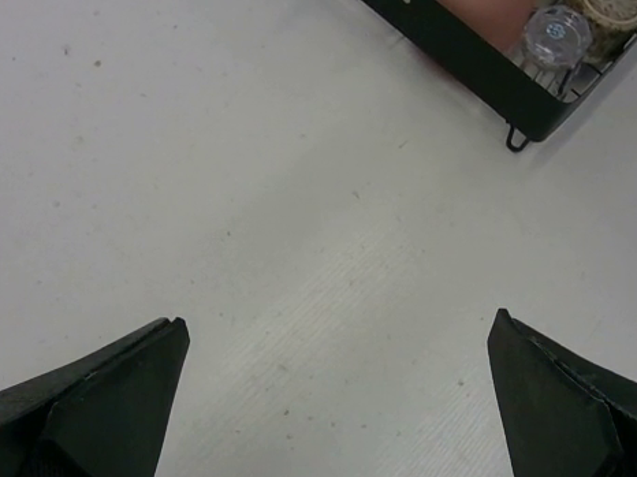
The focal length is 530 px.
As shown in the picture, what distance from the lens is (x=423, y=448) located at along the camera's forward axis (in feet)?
1.135

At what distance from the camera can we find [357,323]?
1.235 feet

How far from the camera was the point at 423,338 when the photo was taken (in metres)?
0.375

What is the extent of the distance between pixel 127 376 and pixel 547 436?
0.089 m

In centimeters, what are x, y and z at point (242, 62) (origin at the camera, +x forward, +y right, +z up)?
(45.5, -6.2, 14.6)

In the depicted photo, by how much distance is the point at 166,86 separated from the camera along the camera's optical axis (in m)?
0.440

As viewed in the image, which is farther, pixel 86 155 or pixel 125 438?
pixel 86 155

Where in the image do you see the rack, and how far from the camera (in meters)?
(462,41), 0.404 meters

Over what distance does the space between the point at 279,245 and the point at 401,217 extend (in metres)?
0.096

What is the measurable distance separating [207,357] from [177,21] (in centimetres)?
28.6

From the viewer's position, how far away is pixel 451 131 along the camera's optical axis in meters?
0.445

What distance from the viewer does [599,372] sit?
9.9 cm

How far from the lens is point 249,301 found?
377 millimetres

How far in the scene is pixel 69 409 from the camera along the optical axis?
0.307 feet

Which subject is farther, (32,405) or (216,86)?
(216,86)

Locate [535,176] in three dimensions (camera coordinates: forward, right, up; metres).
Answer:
(0.435, 0.181, 0.052)

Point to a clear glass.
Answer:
(555, 30)

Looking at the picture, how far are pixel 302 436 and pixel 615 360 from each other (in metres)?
0.239
